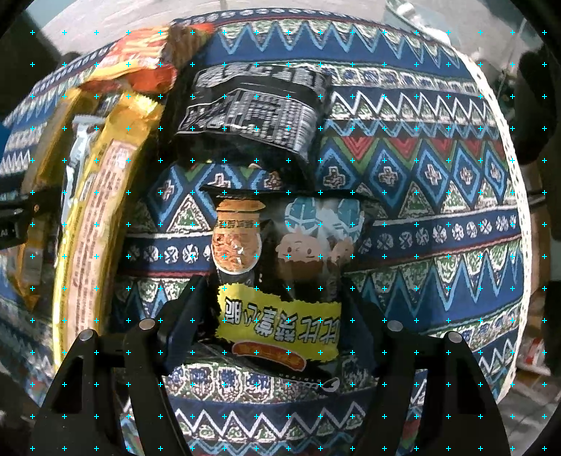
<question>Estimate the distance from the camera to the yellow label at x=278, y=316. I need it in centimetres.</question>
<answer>8.9</answer>
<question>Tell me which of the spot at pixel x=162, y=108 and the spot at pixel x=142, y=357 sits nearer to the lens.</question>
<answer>spot at pixel x=142, y=357</answer>
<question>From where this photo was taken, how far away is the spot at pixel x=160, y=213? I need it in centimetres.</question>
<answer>12.7</answer>
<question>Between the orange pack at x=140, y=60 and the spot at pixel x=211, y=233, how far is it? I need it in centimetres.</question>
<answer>12.0</answer>
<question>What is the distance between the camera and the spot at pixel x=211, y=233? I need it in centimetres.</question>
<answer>12.7</answer>
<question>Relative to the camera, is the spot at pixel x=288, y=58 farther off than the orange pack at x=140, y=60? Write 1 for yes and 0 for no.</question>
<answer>1</answer>
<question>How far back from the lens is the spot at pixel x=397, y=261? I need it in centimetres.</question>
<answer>12.1</answer>
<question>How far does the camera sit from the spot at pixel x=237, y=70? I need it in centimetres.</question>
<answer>10.9</answer>
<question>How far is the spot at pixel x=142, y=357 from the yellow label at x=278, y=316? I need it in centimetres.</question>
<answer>5.6</answer>
